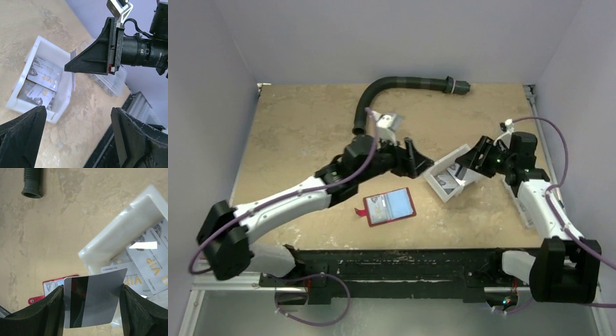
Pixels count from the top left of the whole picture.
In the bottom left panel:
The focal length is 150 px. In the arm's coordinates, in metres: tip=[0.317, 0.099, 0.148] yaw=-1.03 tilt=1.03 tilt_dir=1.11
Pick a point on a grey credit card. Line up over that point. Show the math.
Grey credit card: pixel (98, 303)
Spot straight below the gripper: (144, 270)
Error right in the image ≈ 0.017 m (as if seen from straight overhead; perspective puts the point's pixel left of the landing spot)
Error up in the image ≈ -0.015 m
Image right, in the arm's axes = (cos(yaw), sin(yaw)) = (cos(-1.03), sin(-1.03)) = (0.515, -0.857)
Image up, in the arm's axes = (-sin(yaw), cos(yaw)) = (0.857, 0.515)
Move = error right · image right + error up · image up = 0.017 · (0.515, -0.857) + (-0.015) · (0.857, 0.515) = (-0.004, -0.022) m
Target = tip + move = (0.317, 0.099) + (-0.004, -0.022) = (0.313, 0.077) m
Length of the move = √((-0.004)² + (-0.022)²) = 0.022 m
Lined up already (within 0.02 m)? 0.022 ≥ 0.02, so no
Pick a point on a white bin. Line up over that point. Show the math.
White bin: pixel (119, 232)
Spot straight below the gripper: (144, 270)
Error right in the image ≈ -0.015 m
Error up in the image ≈ 0.055 m
Image right, in the arm's axes = (cos(yaw), sin(yaw)) = (cos(-1.03), sin(-1.03)) = (0.515, -0.857)
Image up, in the arm's axes = (-sin(yaw), cos(yaw)) = (0.857, 0.515)
Move = error right · image right + error up · image up = -0.015 · (0.515, -0.857) + 0.055 · (0.857, 0.515) = (0.039, 0.041) m
Target = tip + move = (0.317, 0.099) + (0.039, 0.041) = (0.356, 0.140) m
Length of the move = √(0.039² + 0.041²) = 0.057 m
Lined up already (within 0.02 m)? 0.057 ≥ 0.02, so no
